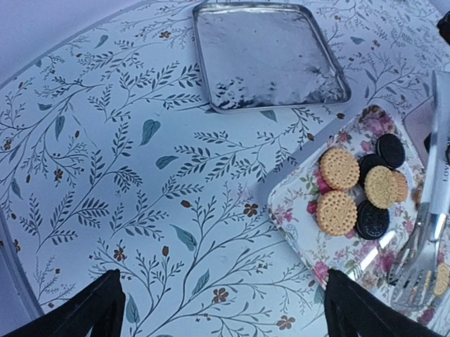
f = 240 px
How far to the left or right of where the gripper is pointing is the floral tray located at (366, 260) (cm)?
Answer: right by 16.0
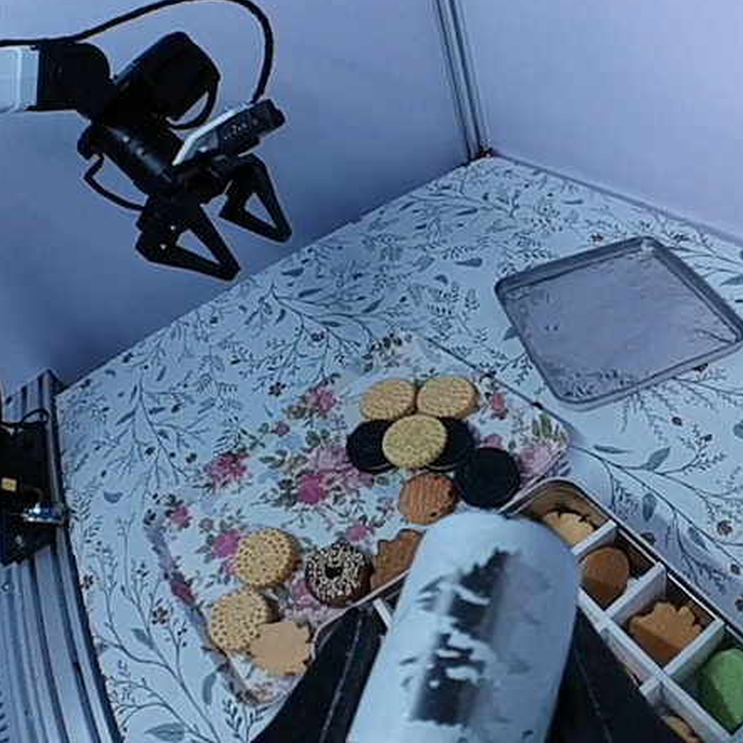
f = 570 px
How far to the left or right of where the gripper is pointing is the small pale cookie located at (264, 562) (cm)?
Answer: left by 13.3
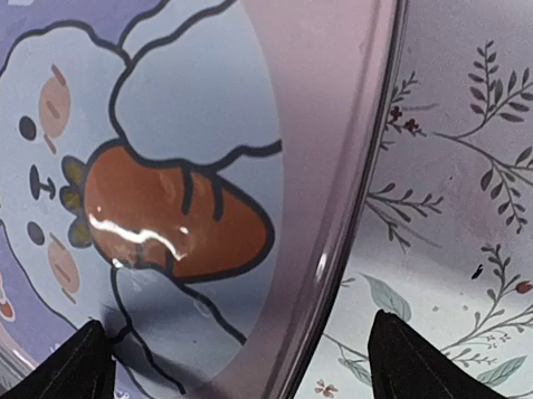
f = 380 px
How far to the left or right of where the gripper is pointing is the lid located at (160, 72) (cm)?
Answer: left by 1.7
